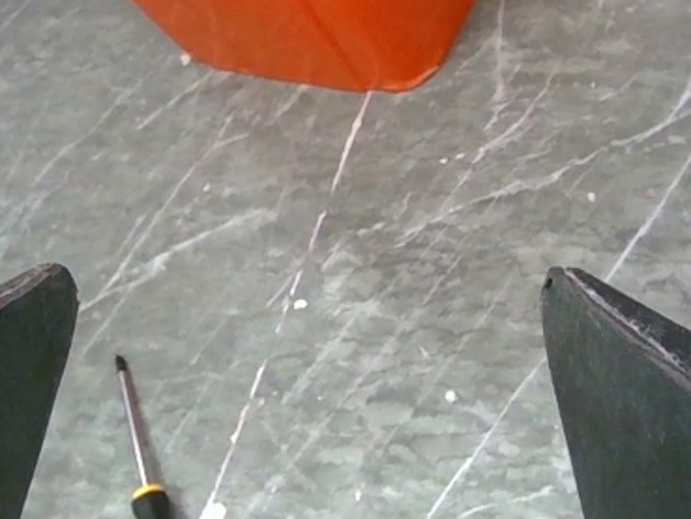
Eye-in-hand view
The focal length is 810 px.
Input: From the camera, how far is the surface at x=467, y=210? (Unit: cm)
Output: 47.0
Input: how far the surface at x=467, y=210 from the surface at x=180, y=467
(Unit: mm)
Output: 221
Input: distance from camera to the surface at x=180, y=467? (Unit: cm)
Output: 47.7
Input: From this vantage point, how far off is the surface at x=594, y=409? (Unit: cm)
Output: 12.3
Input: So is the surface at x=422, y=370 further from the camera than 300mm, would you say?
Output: Yes.
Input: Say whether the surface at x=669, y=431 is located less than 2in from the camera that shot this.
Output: No.
